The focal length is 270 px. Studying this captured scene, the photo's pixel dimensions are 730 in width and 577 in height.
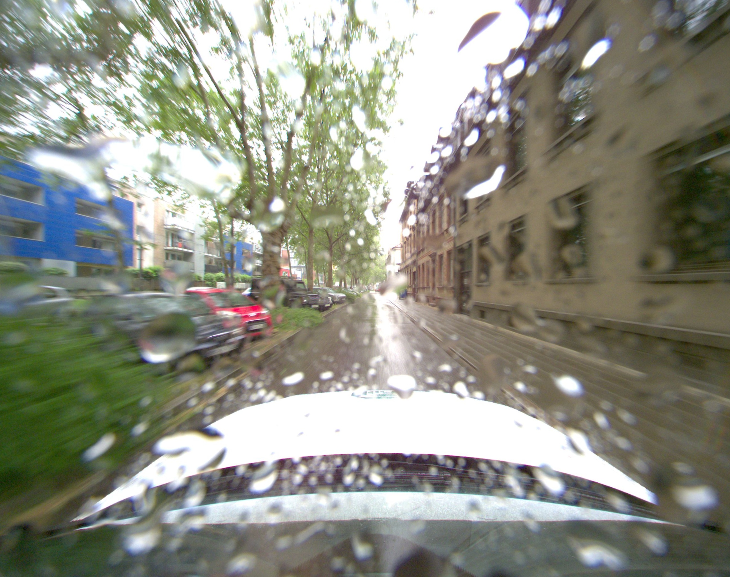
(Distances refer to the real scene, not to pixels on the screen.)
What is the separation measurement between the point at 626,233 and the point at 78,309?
7.77 meters

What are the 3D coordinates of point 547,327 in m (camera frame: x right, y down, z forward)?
(4.50, 1.02, 6.91)

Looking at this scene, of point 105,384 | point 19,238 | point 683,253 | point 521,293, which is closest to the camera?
point 105,384

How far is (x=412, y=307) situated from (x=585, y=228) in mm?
14704

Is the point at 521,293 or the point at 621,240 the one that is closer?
the point at 621,240

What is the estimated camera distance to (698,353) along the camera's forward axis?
3.67 meters

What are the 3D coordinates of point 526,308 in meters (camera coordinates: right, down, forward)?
(4.42, 0.61, 7.71)

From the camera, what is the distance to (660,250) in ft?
14.0

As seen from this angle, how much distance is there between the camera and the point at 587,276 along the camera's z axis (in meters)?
5.60

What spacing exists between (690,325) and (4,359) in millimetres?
8143

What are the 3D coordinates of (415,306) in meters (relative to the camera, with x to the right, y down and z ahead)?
(3.38, 1.47, 20.22)

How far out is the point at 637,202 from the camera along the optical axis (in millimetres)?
4568

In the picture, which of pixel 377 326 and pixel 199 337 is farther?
pixel 377 326

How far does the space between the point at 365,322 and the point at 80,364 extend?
995cm

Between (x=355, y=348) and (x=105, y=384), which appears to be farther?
(x=355, y=348)

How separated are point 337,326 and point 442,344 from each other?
4.90m

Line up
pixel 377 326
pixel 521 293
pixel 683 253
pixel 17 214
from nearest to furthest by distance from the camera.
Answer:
pixel 683 253 → pixel 521 293 → pixel 377 326 → pixel 17 214

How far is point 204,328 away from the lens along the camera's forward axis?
4885mm

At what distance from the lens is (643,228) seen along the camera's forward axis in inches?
176

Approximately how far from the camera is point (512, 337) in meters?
7.81

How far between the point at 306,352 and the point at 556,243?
6789mm

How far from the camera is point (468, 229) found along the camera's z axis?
1281 cm

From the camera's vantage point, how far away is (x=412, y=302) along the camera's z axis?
1014 inches
